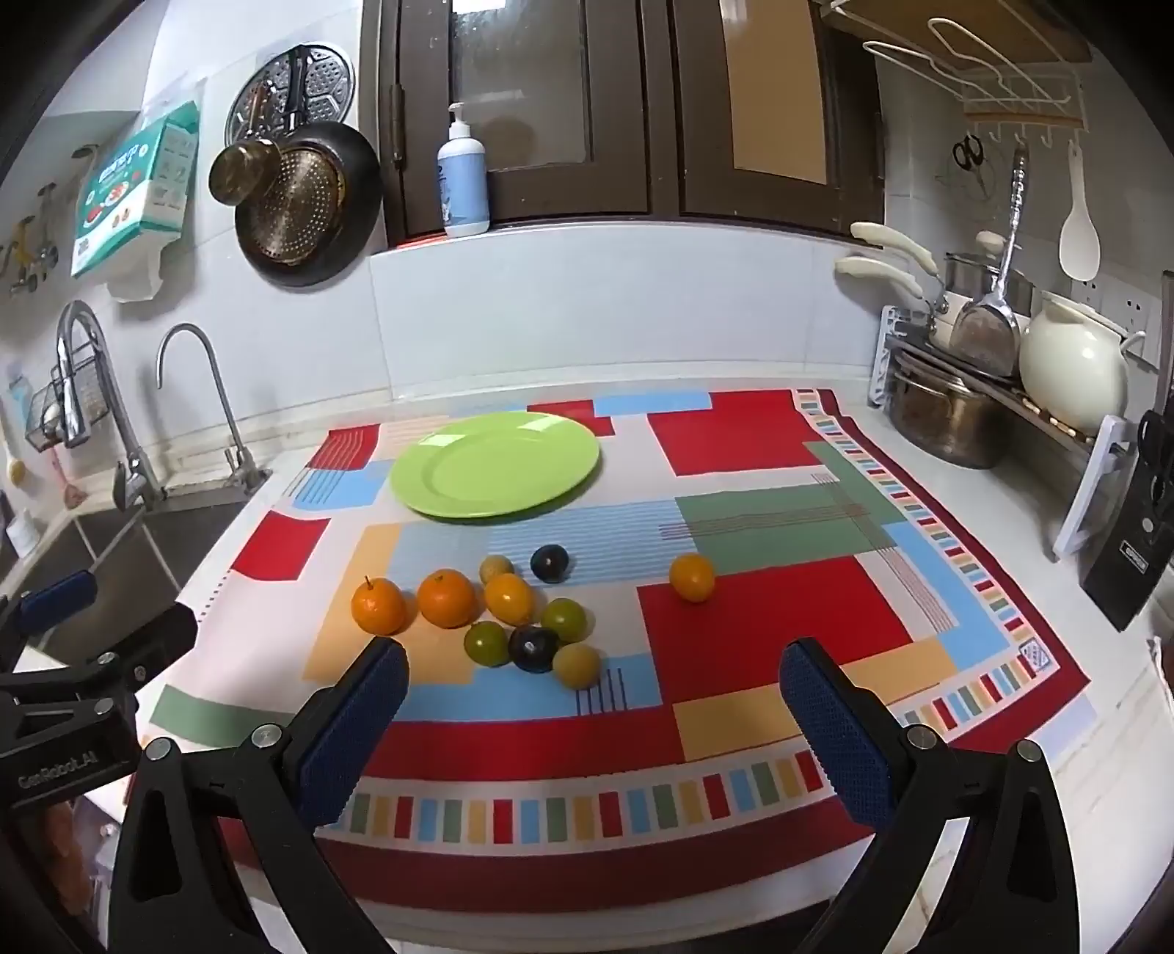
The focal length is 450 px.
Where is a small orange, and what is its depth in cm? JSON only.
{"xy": [690, 574], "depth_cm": 29.4}
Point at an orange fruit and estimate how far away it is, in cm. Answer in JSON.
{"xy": [446, 597], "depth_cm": 27.9}
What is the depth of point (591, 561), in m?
0.346
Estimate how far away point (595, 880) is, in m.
0.155
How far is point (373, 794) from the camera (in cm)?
18.6
